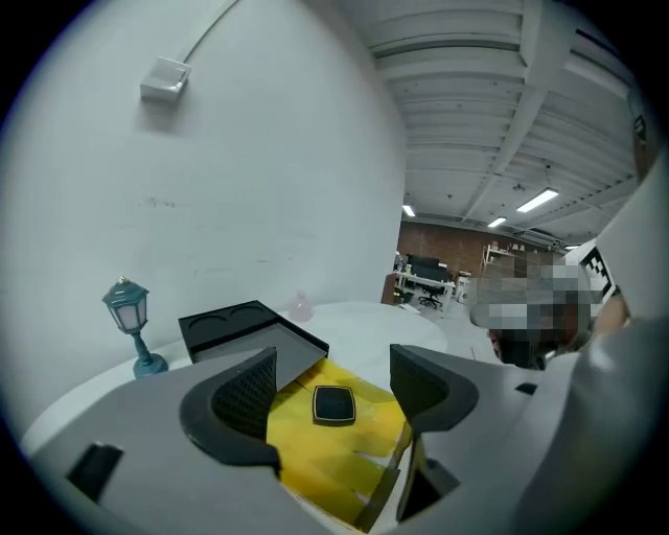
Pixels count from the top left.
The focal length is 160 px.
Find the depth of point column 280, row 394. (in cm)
It's 22.2 centimetres away.
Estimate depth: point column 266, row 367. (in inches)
I'd say 2.7 inches.
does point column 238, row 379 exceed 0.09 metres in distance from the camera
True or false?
false
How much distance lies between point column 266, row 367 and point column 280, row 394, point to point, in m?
Around 0.235 metres.
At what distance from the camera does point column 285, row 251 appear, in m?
Roughly 0.519 metres.
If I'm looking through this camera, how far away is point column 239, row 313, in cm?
Maybe 33.2 centimetres.
